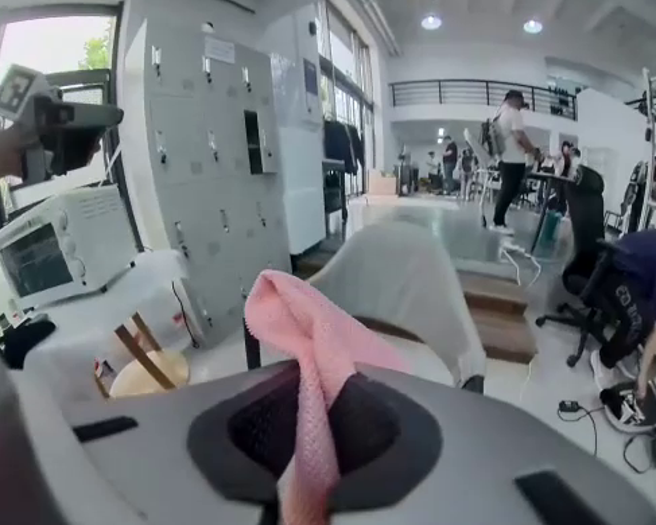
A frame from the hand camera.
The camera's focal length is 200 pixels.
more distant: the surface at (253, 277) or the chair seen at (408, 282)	the surface at (253, 277)
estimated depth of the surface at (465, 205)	351.4 cm
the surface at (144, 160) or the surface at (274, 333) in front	the surface at (274, 333)
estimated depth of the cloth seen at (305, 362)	9.4 cm
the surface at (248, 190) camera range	120.5 cm
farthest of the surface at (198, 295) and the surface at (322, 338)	the surface at (198, 295)
